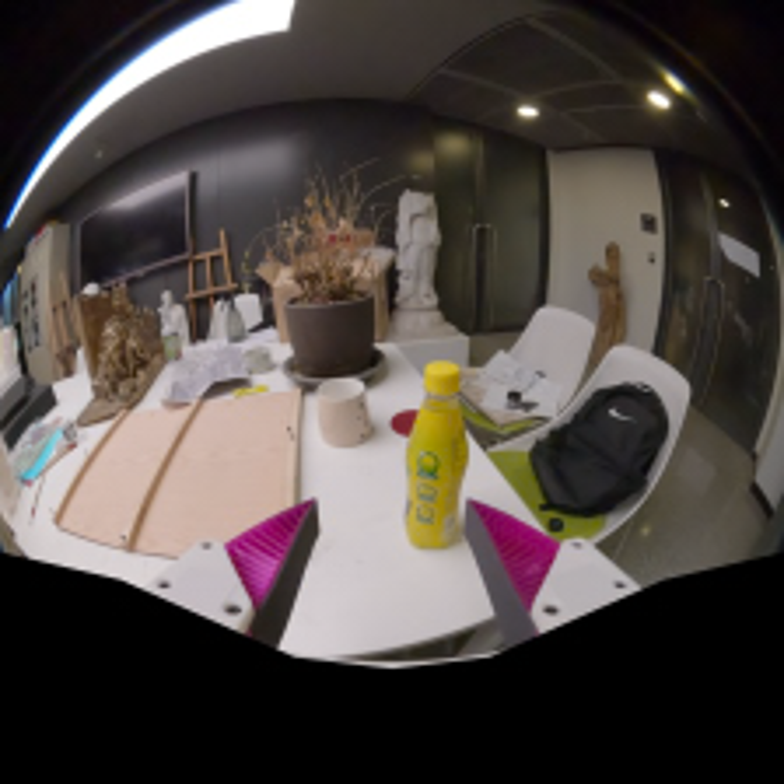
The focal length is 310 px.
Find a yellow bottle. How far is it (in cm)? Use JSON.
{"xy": [435, 460], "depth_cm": 27.5}
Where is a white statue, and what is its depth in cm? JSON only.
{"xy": [418, 257], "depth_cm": 232.6}
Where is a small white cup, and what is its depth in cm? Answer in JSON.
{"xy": [344, 414], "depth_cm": 50.2}
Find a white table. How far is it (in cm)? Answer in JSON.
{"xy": [369, 579], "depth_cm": 30.2}
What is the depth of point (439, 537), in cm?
32.4
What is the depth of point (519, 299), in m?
3.586
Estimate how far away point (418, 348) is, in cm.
239.8
